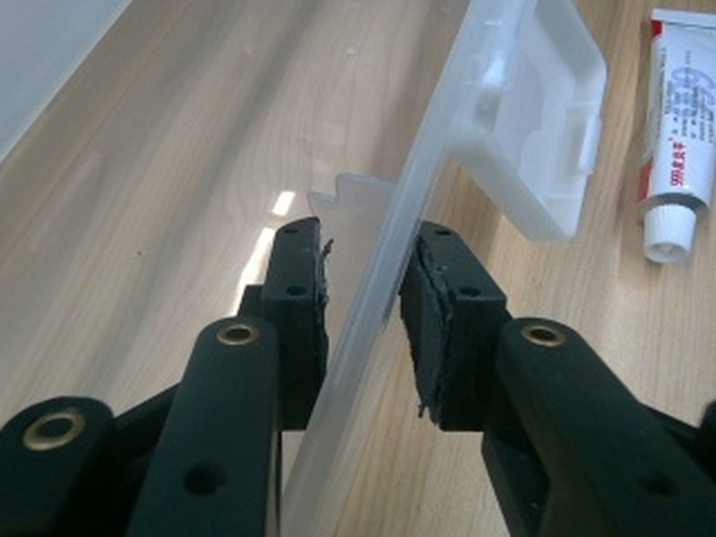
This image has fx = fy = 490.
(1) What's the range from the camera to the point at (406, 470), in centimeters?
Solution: about 15.9 cm
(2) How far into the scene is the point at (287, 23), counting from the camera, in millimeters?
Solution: about 262 mm
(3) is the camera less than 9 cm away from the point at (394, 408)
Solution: no
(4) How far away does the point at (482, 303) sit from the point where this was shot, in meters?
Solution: about 0.080 m
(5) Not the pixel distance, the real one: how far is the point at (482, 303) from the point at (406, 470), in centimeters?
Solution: about 9.9 cm
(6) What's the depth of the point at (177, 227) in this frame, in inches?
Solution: about 8.1 in
